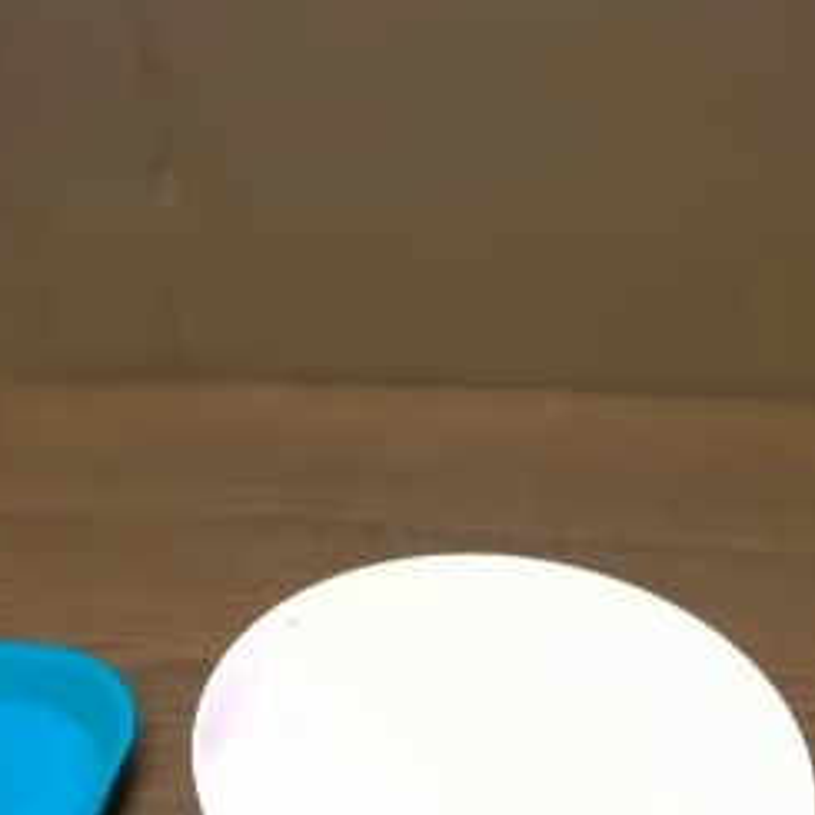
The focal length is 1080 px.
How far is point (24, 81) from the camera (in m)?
0.564
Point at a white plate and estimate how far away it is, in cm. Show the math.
Location: (510, 783)
Opposite edges: (193, 768), (811, 789)
Size in pixels = √((811 − 193)² + (789 − 768)²) = 618 px
Real size ≈ 17.9 cm
Distance from the camera = focal length × real size / size in pixels = 1080 × 17.9 / 618 = 31.3 cm
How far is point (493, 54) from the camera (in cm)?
53.5
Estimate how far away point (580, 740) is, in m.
0.342
